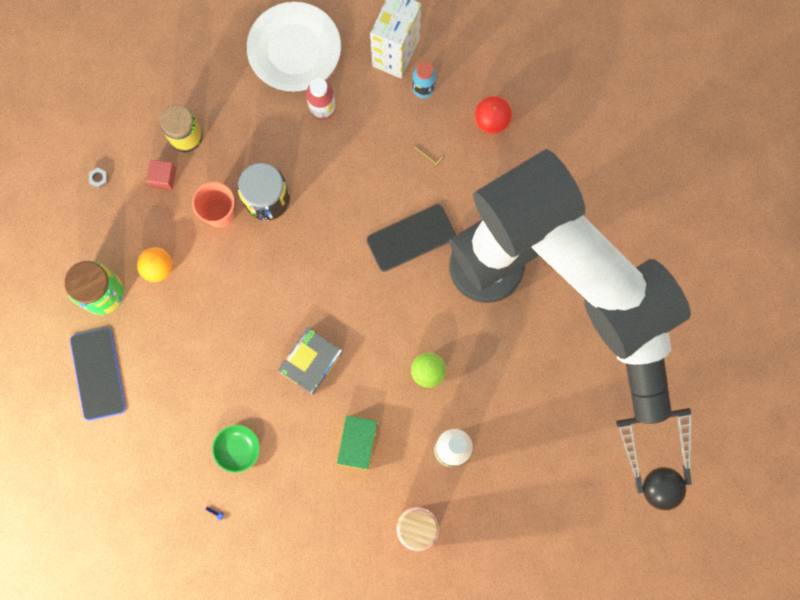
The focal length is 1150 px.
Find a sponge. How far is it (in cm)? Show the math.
Pixel: (357, 442)
Opposite edges: (352, 466), (361, 418)
Size in pixels = √((361 - 352)² + (466 - 418)²) = 49 px
True size ≈ 8.6 cm
Depth = focal length × true size / size in pixels = 1150 × 8.6 / 49 = 201.8 cm
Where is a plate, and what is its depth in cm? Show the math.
Pixel: (293, 46)
Opposite edges: (247, 46), (340, 46)
Size in pixels = 340 - 247 = 93 px
True size ≈ 17.6 cm
Depth = focal length × true size / size in pixels = 1150 × 17.6 / 93 = 217.6 cm
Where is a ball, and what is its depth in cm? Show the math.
Pixel: (664, 488)
Opposite edges: (643, 488), (686, 488)
Size in pixels = 686 - 643 = 43 px
True size ≈ 6.5 cm
Depth = focal length × true size / size in pixels = 1150 × 6.5 / 43 = 173.8 cm
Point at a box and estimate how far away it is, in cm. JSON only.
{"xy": [395, 35], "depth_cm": 203.7}
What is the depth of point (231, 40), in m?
2.205
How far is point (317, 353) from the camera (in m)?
2.078
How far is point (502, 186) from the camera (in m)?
1.528
